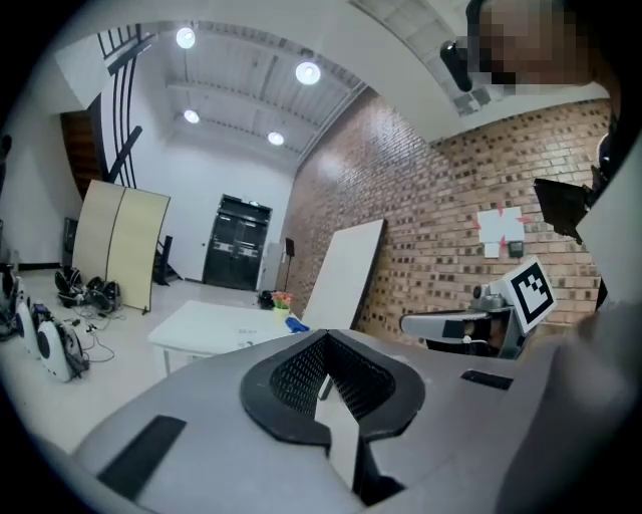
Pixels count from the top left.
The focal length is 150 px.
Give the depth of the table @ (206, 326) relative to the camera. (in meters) approximately 0.61 metres
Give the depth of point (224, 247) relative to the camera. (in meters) approximately 4.81 metres
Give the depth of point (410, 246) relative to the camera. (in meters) approximately 1.20 metres
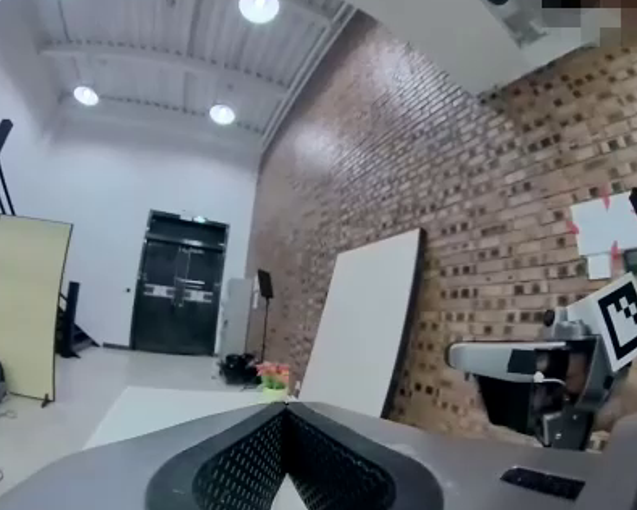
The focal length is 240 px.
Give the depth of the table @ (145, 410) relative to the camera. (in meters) approximately 0.63 metres
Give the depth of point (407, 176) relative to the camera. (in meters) approximately 1.76 metres
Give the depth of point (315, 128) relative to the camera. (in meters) approximately 3.44 metres
